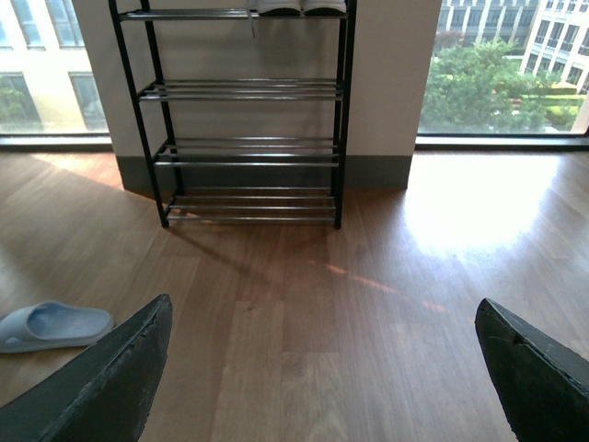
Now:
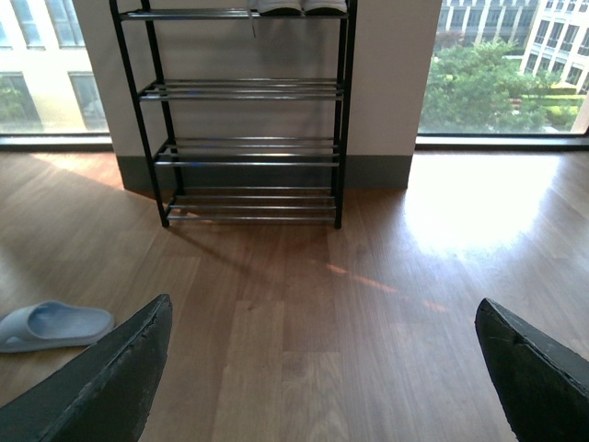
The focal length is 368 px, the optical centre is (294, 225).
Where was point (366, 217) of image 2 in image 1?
[366, 218]
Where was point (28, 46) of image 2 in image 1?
[29, 46]
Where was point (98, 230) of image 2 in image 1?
[98, 230]
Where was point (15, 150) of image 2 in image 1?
[14, 150]
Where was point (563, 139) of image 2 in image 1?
[563, 139]
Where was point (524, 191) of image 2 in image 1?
[524, 191]
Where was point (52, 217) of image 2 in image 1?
[52, 218]
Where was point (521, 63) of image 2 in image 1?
[521, 64]
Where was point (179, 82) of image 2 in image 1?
[179, 82]
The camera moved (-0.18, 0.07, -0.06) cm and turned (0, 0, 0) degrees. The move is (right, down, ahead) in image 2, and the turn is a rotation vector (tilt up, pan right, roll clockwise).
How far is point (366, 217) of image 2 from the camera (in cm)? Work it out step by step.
Same point in image 1: (366, 218)
Lens distortion: small
Without the rotation = (366, 218) rotated by (0, 0, 0) degrees = (366, 218)
Disparity in y = 218 − 217 = 1 px, too small to triangulate
Estimated depth ≈ 108.6 cm
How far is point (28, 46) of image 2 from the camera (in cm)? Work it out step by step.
Same point in image 1: (29, 46)
Lens distortion: small
Without the rotation = (29, 46) rotated by (0, 0, 0) degrees = (29, 46)
Disparity in x = 29 − 28 = 1 px, too small to triangulate
Estimated depth ≈ 131.1 cm
